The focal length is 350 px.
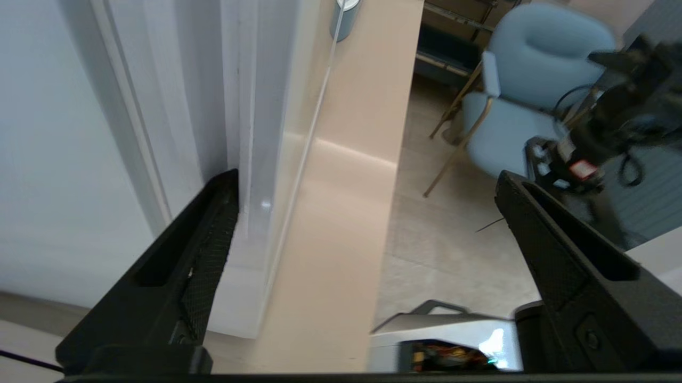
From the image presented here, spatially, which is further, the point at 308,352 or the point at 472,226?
the point at 472,226

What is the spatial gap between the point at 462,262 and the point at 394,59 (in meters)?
1.25

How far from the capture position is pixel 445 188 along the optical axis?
1.85 meters

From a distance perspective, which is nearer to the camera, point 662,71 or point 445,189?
point 662,71

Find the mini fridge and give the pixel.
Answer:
(54, 132)

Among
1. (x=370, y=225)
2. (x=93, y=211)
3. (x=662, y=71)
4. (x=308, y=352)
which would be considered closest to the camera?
(x=93, y=211)

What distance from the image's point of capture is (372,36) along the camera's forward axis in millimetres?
642

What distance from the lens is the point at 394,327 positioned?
1034mm

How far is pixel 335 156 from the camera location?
432 mm

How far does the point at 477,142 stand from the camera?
1334 millimetres

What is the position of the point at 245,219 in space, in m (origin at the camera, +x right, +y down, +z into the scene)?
(-0.038, 0.010, 0.137)

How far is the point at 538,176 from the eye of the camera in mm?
607

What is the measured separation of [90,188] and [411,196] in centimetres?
168.5

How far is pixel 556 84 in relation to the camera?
1.43 meters

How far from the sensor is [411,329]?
3.372 ft

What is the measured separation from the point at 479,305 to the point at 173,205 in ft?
5.26

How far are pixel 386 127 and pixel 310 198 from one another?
171 mm

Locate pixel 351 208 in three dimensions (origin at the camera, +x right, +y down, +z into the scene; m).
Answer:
(0.011, 0.016, 0.387)

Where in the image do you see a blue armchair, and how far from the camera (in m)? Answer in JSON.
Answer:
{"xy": [533, 80], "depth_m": 1.462}
